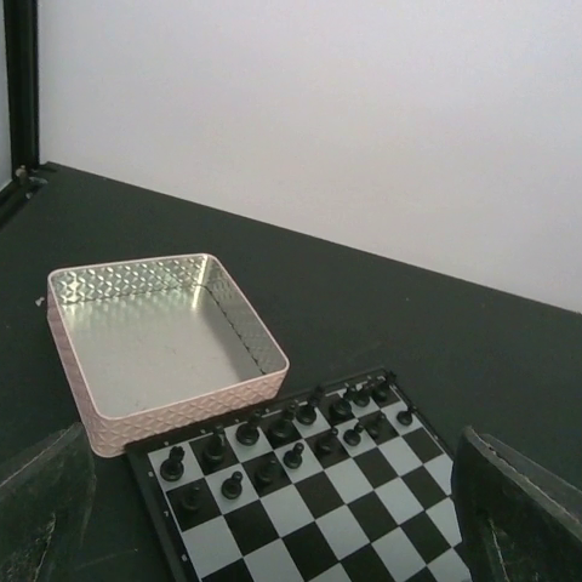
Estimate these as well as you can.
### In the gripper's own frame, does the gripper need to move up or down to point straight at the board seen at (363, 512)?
down

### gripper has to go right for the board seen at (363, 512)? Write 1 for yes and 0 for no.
1

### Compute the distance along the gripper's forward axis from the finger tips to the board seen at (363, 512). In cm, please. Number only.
19

